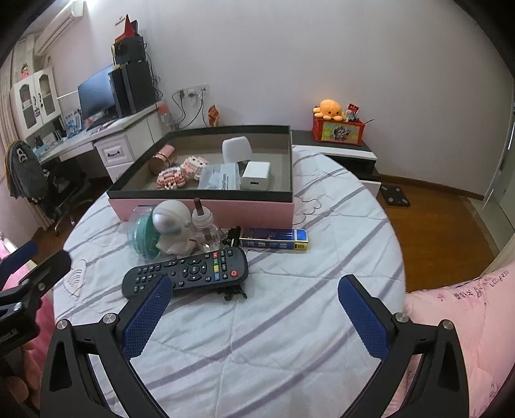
At a 40 mm opening, is the blue box at x=274, y=243 too wide for the gripper fingers?
=> No.
Starting at the black remote in the picture, would you move down or up to reach the orange plush toy?
=> Up.
in the photo, does the blue box at x=274, y=243 have to go down or up to get to the orange plush toy?
=> Up.
Looking at the picture, would you say the blue box at x=274, y=243 is left or right of the black remote?
=> Right.
So to get the orange plush toy to the black remote, are we moving it closer to the camera or farther from the camera?
=> Closer.
The orange plush toy: which way does the black remote have to move to get there, right or left?
=> Right.
From the camera's point of view, does the orange plush toy need to move closer or farther to get to the blue box at x=274, y=243?
=> Closer.
